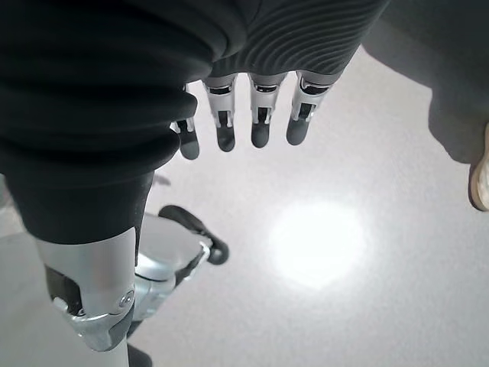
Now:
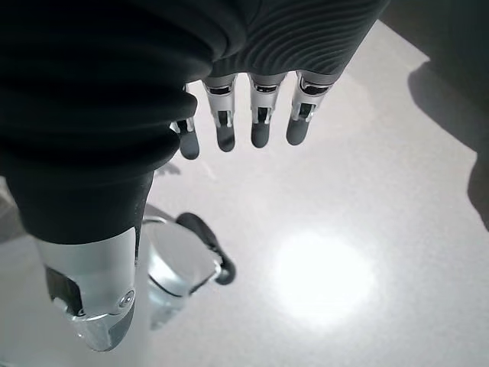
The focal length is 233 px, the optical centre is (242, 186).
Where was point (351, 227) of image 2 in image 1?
[329, 186]
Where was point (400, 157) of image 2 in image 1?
[363, 110]
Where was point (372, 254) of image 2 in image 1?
[352, 207]
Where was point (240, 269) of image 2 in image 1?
[232, 247]
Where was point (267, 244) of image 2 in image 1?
[253, 218]
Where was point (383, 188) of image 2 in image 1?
[352, 143]
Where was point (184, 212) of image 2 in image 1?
[166, 205]
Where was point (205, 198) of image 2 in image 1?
[184, 187]
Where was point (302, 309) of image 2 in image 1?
[298, 271]
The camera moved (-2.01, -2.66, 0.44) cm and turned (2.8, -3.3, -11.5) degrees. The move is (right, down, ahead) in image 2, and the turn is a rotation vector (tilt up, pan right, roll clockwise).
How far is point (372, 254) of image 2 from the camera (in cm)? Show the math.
Same point in image 1: (352, 207)
Lens distortion: small
Corrected for the turn = (352, 207) rotated by (-2.8, 3.3, 11.5) degrees = (362, 243)
Shift in y = 243 - 254 = -11 px
Pixels from centre = 243 - 186 = 57 px
Depth = (focal length * move down - pixels from centre * move ahead) / shift = (233 * (-2.66) - 57 * 0.44) / (-11) = (-619.78 - 25.08) / (-11) = -644.86 / (-11) = 58.6 cm
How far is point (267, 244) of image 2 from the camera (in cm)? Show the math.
Same point in image 1: (253, 218)
Lens distortion: small
Corrected for the turn = (253, 218) rotated by (-2.8, 3.3, 11.5) degrees = (259, 233)
Shift in y = 233 - 244 = -11 px
Pixels from centre = 233 - 186 = 47 px
Depth = (focal length * move down - pixels from centre * move ahead) / shift = (233 * (-2.66) - 47 * 0.44) / (-11) = (-619.78 - 20.68) / (-11) = -640.46 / (-11) = 58.2 cm
